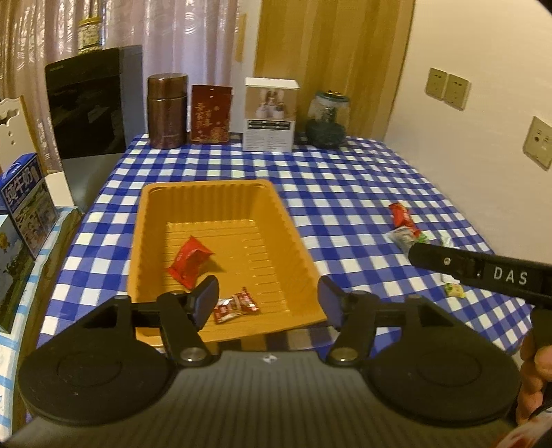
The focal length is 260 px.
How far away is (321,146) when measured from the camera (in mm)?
730

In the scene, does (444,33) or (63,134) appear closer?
(444,33)

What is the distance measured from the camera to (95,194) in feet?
2.797

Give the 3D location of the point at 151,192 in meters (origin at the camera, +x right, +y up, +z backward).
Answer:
(-0.183, 0.040, -0.375)

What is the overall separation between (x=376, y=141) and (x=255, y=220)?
2.169 feet

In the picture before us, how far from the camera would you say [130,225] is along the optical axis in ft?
1.294

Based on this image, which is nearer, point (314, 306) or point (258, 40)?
point (314, 306)

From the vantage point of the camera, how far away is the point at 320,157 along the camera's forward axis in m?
0.689

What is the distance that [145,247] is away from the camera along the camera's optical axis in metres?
0.292

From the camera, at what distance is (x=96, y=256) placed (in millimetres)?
329

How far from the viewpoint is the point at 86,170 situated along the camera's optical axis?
788mm

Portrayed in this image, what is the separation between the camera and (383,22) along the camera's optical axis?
0.587m

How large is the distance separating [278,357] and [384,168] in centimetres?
73.2

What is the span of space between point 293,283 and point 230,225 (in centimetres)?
16.3

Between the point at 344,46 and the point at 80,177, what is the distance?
104.5cm

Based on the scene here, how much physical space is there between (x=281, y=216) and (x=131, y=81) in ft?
2.657

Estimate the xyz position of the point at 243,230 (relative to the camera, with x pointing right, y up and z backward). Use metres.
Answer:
(-0.042, -0.021, -0.427)

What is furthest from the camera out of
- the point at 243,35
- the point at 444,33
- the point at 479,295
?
the point at 243,35

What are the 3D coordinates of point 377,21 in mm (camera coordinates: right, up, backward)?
(348, 626, -586)

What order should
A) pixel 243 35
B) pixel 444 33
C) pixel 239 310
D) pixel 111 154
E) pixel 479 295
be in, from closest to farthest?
pixel 239 310 → pixel 479 295 → pixel 444 33 → pixel 111 154 → pixel 243 35

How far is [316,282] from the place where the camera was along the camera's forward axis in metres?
0.280

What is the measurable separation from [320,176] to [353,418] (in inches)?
23.26

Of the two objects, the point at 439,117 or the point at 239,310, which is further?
the point at 439,117
